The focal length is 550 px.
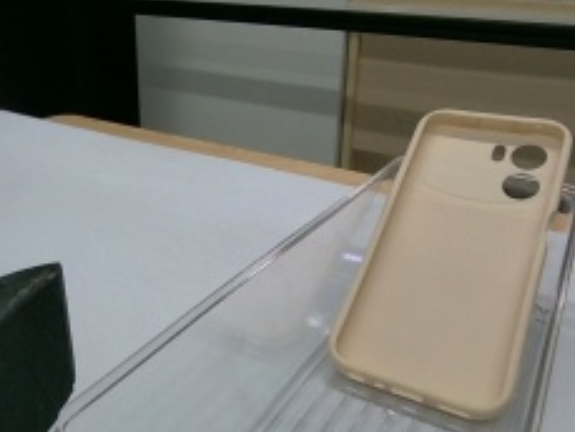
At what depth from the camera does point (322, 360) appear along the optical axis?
256mm

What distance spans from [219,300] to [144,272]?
0.545 ft

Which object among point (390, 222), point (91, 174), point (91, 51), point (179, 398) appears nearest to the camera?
point (179, 398)

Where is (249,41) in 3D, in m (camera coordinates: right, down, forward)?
(-0.112, -0.512, 1.636)

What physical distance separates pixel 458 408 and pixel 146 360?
0.445 feet

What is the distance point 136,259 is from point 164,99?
161.1 cm

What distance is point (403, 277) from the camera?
0.263 m

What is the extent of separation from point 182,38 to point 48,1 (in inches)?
16.14

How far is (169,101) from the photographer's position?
185.5cm

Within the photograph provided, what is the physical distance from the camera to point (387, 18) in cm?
112.4

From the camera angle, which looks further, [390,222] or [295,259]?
[390,222]

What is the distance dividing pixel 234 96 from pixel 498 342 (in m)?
1.571

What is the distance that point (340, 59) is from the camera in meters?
1.530

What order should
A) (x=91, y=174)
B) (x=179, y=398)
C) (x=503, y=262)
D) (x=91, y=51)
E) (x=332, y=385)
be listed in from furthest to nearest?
(x=91, y=51) → (x=91, y=174) → (x=503, y=262) → (x=332, y=385) → (x=179, y=398)

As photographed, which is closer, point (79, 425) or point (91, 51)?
point (79, 425)

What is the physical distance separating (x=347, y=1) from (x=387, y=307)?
134.5 cm

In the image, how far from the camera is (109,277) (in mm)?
322

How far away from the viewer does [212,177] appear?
0.487 meters

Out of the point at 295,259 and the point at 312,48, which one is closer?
the point at 295,259

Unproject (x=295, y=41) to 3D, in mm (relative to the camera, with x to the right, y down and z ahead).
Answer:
(21, -491, 1570)

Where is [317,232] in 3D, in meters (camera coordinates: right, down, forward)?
(0.013, 0.007, 0.234)

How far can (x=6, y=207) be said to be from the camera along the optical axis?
41.4cm

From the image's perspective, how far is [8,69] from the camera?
146.0 cm
